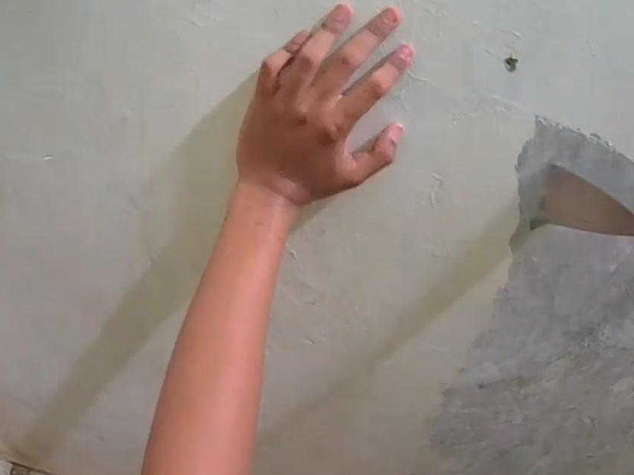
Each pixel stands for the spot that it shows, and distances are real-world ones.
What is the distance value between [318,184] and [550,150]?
19.5 centimetres

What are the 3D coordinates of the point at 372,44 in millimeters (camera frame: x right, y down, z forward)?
(35, -133, 300)

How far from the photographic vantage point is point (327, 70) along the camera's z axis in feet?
0.99

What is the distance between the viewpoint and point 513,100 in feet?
1.07

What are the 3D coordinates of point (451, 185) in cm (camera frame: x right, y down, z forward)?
(11.3, -4.4, 37.6)

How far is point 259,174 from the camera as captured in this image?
346 mm

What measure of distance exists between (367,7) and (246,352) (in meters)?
0.24

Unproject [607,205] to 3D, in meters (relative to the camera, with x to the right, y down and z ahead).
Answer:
(0.230, -0.025, 0.317)

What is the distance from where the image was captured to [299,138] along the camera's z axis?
32.2 centimetres

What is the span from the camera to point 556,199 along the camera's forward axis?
35.9 centimetres

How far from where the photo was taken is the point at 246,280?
0.965 ft

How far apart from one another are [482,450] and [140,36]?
682 mm

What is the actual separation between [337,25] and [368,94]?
55 mm

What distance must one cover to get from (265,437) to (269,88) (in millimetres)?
472

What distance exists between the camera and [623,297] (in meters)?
0.43

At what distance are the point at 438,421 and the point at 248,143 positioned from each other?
440 millimetres

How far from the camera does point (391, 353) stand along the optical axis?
0.49 meters

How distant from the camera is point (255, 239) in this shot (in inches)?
12.41
